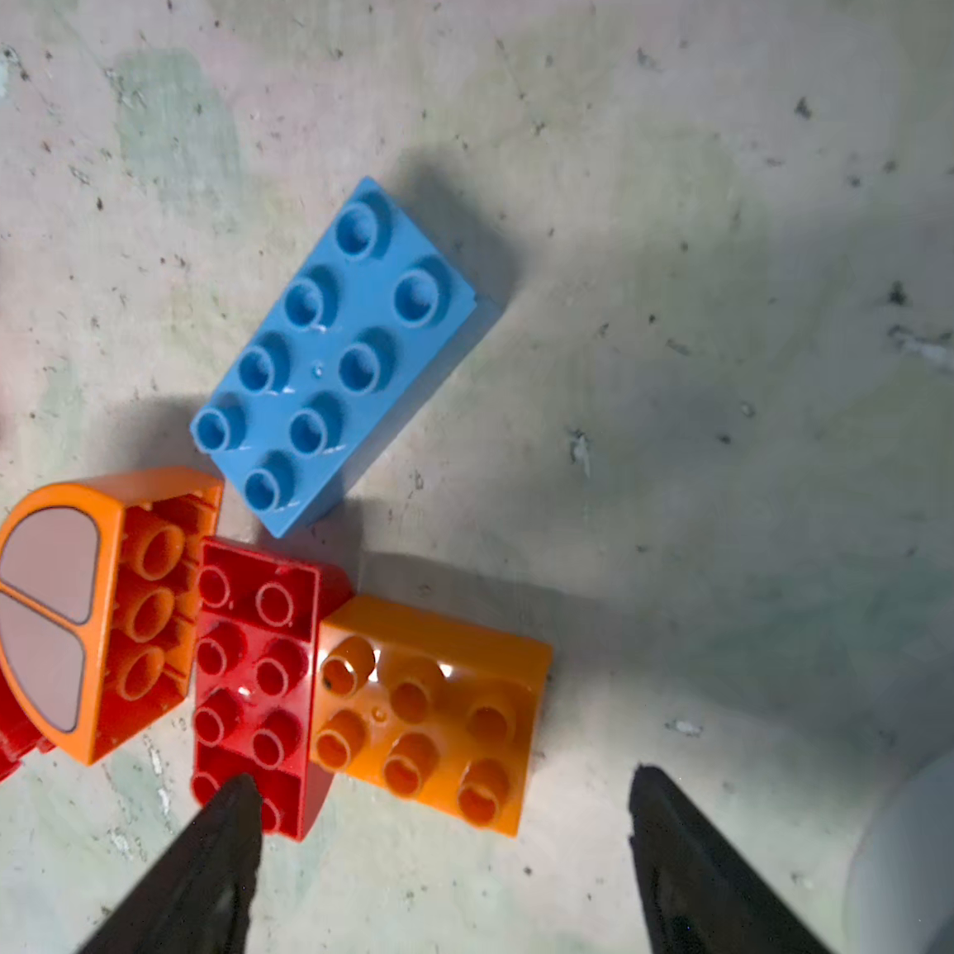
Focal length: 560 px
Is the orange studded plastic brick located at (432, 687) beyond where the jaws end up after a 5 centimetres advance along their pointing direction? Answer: no
